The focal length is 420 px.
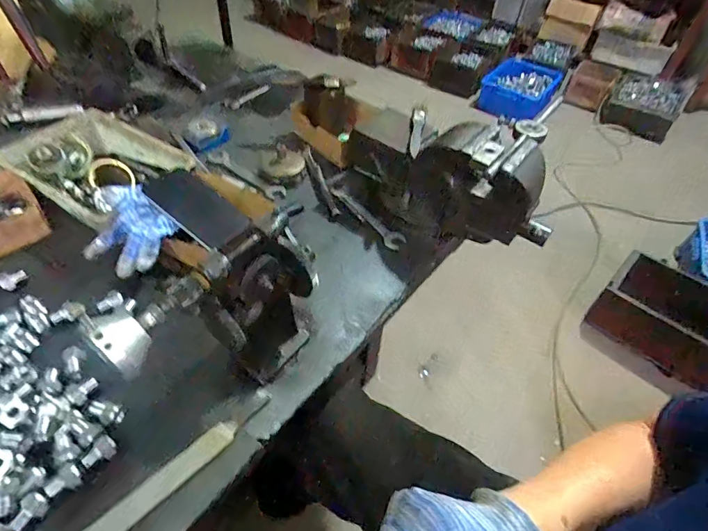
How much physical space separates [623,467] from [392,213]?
0.453m

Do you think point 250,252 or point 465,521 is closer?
point 465,521

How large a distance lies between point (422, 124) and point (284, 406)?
45.8cm

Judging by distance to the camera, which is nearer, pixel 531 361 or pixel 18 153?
pixel 18 153

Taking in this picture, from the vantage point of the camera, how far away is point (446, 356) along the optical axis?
1210 millimetres

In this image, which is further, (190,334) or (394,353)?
(394,353)

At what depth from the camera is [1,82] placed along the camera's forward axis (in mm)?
1479

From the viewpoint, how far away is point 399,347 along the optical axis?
115.0cm

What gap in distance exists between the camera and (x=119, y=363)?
299mm

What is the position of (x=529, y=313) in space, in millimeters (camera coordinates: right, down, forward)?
(549, 151, 1310)

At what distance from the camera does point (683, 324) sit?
1229mm

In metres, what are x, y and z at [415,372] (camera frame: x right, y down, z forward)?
(0.172, 0.300, 1.167)

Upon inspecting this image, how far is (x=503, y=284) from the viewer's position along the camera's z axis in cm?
129.5

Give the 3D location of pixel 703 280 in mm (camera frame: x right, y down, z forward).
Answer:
(1090, 47, 1306)

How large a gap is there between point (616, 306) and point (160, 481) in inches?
50.29

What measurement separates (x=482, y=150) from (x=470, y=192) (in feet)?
0.207

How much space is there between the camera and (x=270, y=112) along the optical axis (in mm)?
880

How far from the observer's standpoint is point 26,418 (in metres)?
0.400

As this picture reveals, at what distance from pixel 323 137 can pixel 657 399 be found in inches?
48.06

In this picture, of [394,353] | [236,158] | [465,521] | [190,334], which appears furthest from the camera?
[394,353]

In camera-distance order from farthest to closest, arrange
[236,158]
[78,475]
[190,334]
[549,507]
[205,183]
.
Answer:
1. [236,158]
2. [205,183]
3. [190,334]
4. [78,475]
5. [549,507]

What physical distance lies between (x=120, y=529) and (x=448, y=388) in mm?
951

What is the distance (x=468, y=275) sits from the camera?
124.4cm
